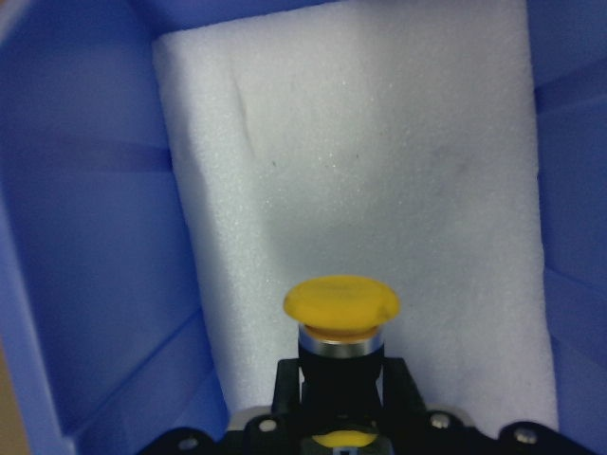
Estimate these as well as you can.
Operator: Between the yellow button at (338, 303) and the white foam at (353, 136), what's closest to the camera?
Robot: yellow button
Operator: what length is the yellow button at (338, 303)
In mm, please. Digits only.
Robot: 38
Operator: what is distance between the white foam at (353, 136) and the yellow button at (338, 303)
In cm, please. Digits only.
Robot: 9.4
